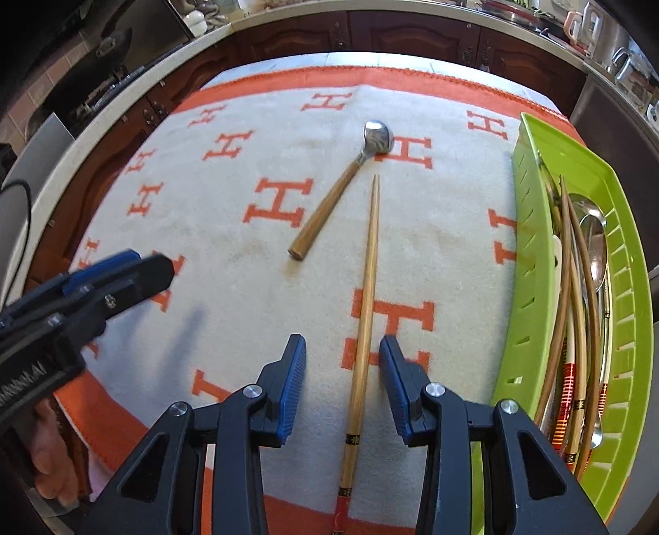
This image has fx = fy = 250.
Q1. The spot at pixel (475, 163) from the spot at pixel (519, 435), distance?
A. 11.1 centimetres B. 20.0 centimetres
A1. B

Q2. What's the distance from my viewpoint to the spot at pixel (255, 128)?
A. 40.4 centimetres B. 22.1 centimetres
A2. B

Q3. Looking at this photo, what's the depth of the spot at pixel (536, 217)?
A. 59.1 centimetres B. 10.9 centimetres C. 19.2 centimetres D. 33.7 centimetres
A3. B

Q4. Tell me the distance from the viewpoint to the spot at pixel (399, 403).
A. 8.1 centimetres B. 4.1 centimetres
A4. A

